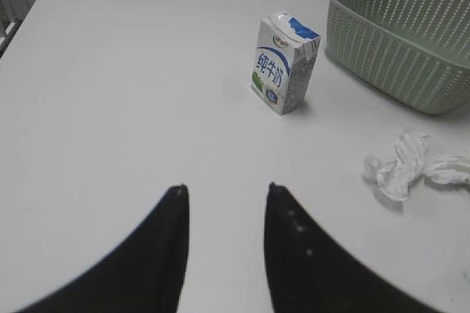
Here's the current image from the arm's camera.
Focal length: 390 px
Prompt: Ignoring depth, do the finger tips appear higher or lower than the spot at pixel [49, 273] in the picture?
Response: In the picture, the finger tips appear higher than the spot at pixel [49, 273].

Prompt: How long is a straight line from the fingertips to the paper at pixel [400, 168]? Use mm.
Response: Around 374 mm, I'd say.

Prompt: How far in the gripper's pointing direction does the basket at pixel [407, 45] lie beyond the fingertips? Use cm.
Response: About 34.5 cm, forward only.

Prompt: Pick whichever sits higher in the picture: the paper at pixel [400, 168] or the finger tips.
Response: In the picture, the paper at pixel [400, 168] appears higher than the finger tips.

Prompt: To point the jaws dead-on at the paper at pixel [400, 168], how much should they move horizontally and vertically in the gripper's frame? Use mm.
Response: Move 198 mm right and 138 mm down.

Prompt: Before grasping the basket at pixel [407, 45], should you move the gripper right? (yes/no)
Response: Yes.

